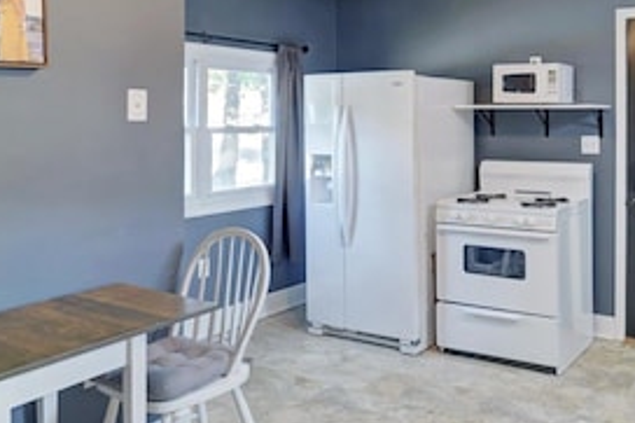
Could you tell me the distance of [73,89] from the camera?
2528 millimetres

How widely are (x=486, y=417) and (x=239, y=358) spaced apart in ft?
3.93

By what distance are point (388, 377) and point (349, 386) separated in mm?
225

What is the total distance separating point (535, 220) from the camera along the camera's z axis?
10.9 ft

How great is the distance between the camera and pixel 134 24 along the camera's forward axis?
8.74 ft

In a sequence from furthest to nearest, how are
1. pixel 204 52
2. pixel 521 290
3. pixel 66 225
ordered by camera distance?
pixel 204 52 > pixel 521 290 > pixel 66 225

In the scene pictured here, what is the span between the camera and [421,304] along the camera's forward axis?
383cm

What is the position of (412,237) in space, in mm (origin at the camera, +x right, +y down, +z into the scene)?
(579, 147, 3776)

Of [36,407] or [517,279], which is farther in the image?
[517,279]

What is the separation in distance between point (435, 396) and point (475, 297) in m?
0.62

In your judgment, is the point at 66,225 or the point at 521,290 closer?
the point at 66,225

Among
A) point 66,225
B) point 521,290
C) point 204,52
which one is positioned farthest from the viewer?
point 204,52

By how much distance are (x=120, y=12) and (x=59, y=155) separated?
581 mm

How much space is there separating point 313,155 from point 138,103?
160 centimetres

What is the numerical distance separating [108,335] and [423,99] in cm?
224

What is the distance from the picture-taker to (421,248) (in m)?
3.80

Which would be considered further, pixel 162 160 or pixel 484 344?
pixel 484 344

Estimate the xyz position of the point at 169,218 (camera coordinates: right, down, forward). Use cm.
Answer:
(-57, 1, 288)

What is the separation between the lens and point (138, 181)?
109 inches

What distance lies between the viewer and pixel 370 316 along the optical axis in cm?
403

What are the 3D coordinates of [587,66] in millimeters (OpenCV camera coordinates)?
(1680, -892, 3637)

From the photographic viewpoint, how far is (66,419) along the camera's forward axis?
106 inches

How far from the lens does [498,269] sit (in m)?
3.50
